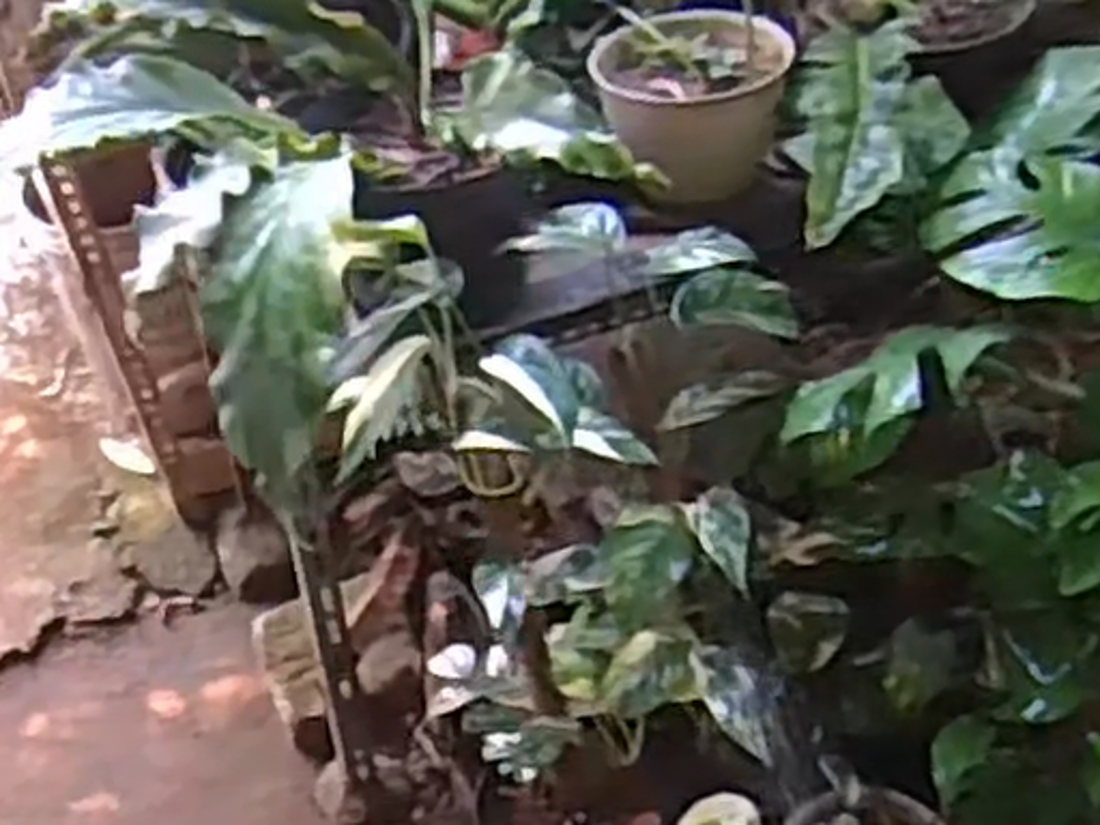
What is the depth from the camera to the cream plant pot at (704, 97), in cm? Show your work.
Edge pixels: (586, 65), (794, 65)
Actual size across the view ≈ 21.2 cm
Size in the image = 794 - 586 = 208 px
Focal length ≈ 1490 px
Depth = focal length · actual size / size in the image = 1490 · 21.2 / 208 = 151.9 cm
